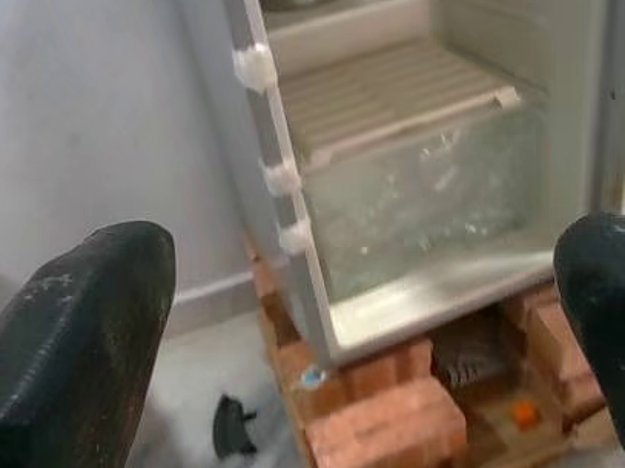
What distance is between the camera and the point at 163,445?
1.012 meters

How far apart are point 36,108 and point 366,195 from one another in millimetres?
525

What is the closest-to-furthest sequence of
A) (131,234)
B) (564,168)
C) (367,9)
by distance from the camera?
1. (131,234)
2. (367,9)
3. (564,168)

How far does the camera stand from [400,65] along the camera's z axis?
2.956 ft

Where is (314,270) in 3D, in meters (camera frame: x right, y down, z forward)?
(0.002, 0.042, 0.722)

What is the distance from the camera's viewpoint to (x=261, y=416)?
1.027 metres

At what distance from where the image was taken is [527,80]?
816 mm

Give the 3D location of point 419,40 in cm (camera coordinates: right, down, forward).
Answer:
(16.7, -30.0, 95.8)

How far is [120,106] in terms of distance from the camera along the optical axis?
0.986 metres

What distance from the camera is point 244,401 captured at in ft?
3.472

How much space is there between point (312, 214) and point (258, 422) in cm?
41.7

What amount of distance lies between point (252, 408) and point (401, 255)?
0.379m

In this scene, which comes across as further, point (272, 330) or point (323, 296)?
point (272, 330)

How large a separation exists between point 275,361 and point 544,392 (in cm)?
43.9

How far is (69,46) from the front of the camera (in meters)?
0.923

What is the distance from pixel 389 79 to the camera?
0.869 meters

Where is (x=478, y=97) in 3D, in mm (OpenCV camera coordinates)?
(211, -173, 783)

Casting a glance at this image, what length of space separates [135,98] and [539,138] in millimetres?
610

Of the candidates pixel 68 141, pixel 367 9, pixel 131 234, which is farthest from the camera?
pixel 68 141

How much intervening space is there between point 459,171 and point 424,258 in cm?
13.8

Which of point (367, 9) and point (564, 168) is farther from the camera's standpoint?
point (564, 168)

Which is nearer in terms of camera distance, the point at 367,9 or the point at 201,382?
the point at 367,9

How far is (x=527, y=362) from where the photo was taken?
0.921m
